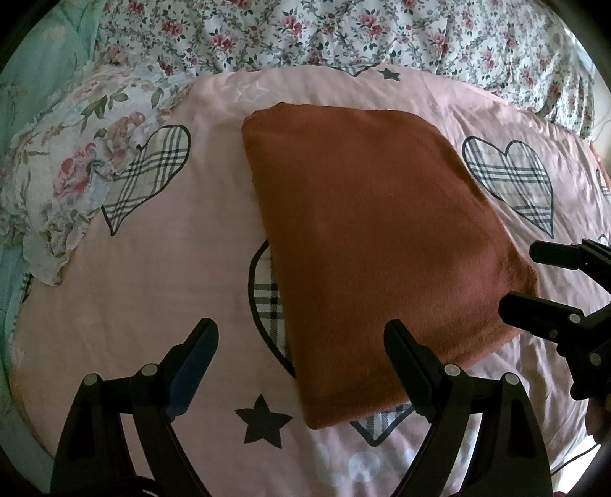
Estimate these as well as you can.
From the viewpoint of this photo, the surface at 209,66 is thirteen inches away.
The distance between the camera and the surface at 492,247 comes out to six inches.
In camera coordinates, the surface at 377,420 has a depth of six inches.
